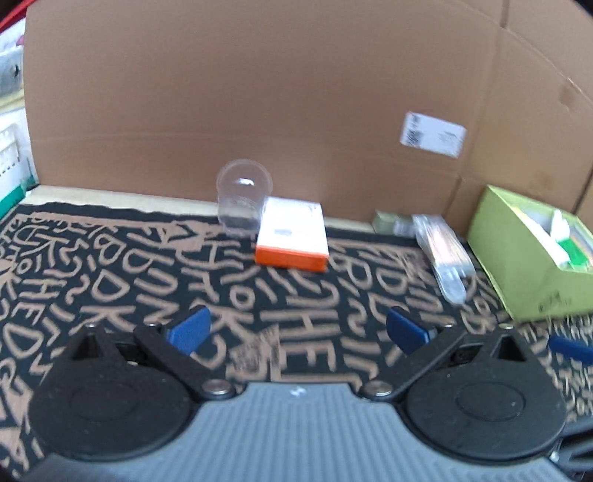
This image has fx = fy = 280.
If you stretched a string from pixel 339,276 straight to pixel 77,251, how long would it be?
=> 0.276 metres.
What's the range from the camera to pixel 77,251?
=> 0.222 metres.
Is pixel 339,276 or is pixel 211,307 the farther one from the camera?
=> Pixel 339,276.
Which sits further from the lens, pixel 341,363 or pixel 509,114?
=> Pixel 509,114.
Does the gap between the lens and pixel 328,60 exceed 0.2 metres? Reply YES or NO.
=> YES.
How far is pixel 417,117 from where the picture was taken?
=> 0.267 metres.
For the log: distance between pixel 417,117 and pixel 328,60?
=> 0.116 metres.
